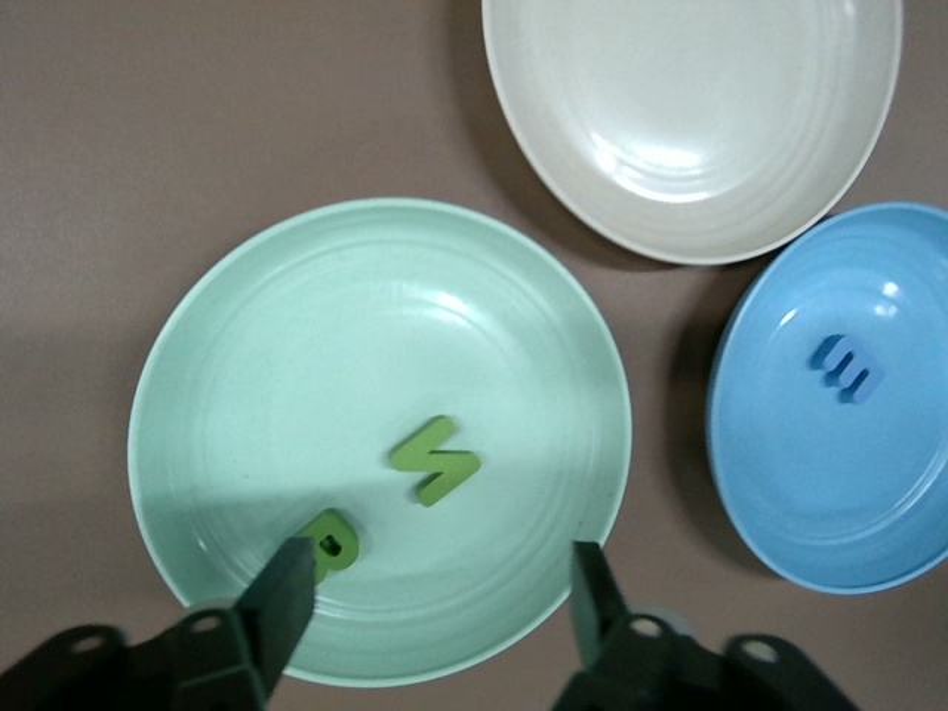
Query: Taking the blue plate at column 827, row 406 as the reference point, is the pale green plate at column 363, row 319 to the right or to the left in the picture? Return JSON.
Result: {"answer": "left"}
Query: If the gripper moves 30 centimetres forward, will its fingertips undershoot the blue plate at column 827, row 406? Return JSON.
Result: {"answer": false}
